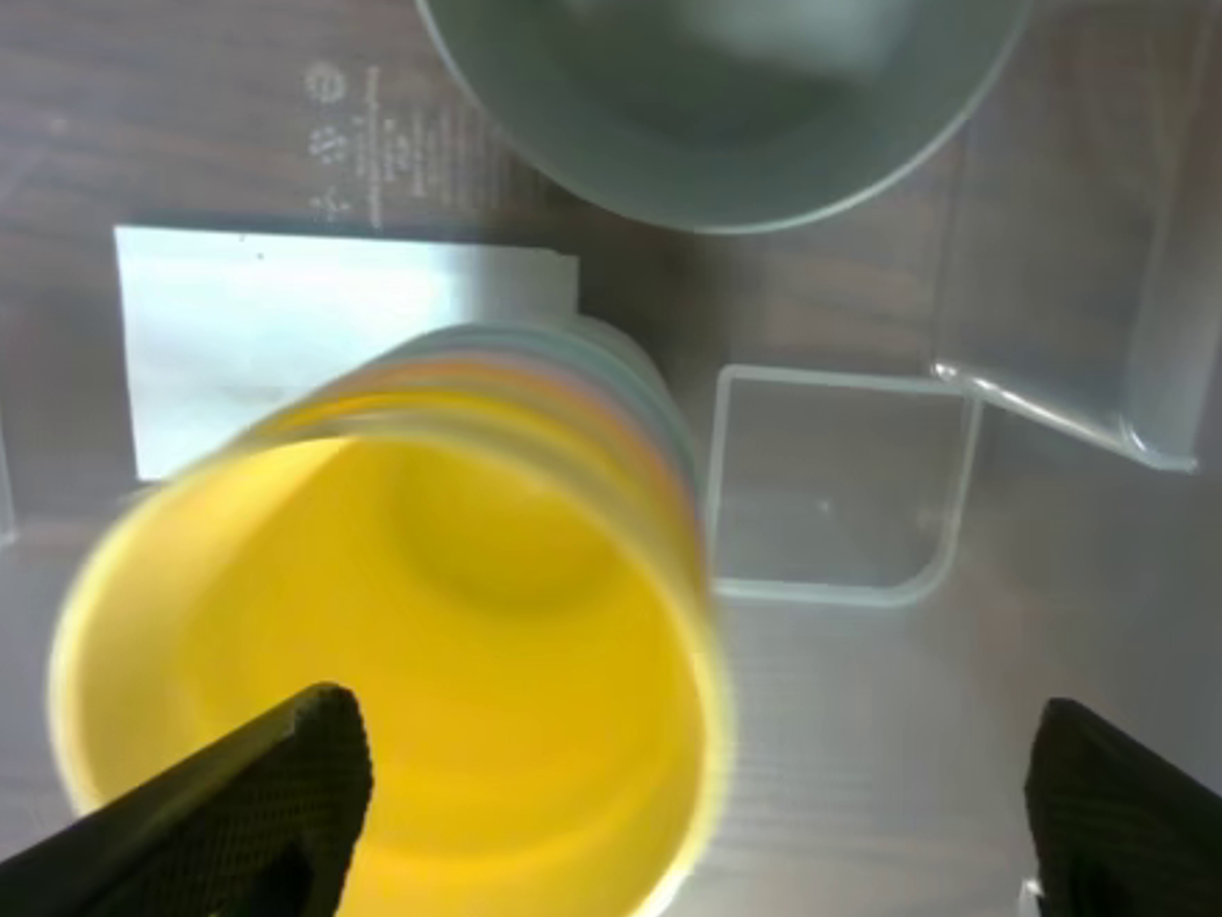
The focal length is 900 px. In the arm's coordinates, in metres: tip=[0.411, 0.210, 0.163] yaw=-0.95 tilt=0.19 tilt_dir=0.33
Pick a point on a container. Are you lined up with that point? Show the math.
Container: at (73, 90)
Going straight down, the gripper lands at: (679, 705)
Offset right in the picture: about -0.150 m
Offset up in the picture: about 0.088 m
Picture right, in the arm's axes = (cos(yaw), sin(yaw)) = (cos(-0.95), sin(-0.95)) = (0.582, -0.813)
Picture up, in the arm's axes = (-sin(yaw), cos(yaw)) = (0.813, 0.582)
Move = offset right * picture right + offset up * picture up = -0.150 * (0.582, -0.813) + 0.088 * (0.813, 0.582) = (-0.016, 0.173) m
Goal = tip + move = (0.411, 0.210) + (-0.016, 0.173) = (0.395, 0.383) m
Length of the move = sqrt((-0.016)^2 + 0.173^2) = 0.174 m
Lined up (within 0.02 m)? 0.174 >= 0.02, so no
